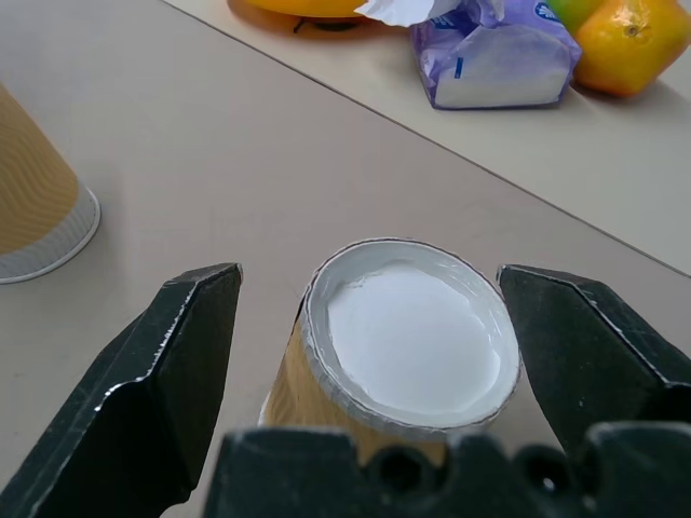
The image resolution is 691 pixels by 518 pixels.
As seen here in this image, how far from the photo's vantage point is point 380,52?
363 mm

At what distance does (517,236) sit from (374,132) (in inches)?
4.76

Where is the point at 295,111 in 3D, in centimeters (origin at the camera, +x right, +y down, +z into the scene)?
(-3.1, -10.5, 30.7)

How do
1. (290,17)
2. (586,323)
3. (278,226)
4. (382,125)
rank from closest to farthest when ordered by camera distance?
(586,323)
(278,226)
(382,125)
(290,17)

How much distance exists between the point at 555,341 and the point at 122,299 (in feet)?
0.618

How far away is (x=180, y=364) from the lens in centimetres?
6.5

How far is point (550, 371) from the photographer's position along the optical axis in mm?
84

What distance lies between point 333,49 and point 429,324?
328 millimetres

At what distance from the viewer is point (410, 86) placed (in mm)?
334

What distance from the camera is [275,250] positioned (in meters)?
0.225

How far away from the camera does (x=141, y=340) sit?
6.3cm

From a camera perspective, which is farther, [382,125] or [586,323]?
[382,125]

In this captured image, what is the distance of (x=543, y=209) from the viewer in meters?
0.259

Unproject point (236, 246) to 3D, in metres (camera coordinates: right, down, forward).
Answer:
(-0.053, -0.006, 0.226)

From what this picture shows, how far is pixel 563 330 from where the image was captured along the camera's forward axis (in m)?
0.078

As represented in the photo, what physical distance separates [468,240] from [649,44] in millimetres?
202

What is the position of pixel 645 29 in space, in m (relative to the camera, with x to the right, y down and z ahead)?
(0.210, -0.156, 0.289)

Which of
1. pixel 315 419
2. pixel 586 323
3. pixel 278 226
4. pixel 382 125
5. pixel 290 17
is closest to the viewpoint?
pixel 586 323

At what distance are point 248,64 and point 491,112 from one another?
0.194 meters

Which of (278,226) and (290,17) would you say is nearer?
(278,226)

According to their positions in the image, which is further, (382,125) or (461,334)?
(382,125)

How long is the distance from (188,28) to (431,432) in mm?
405

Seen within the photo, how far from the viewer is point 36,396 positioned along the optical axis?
0.172 m
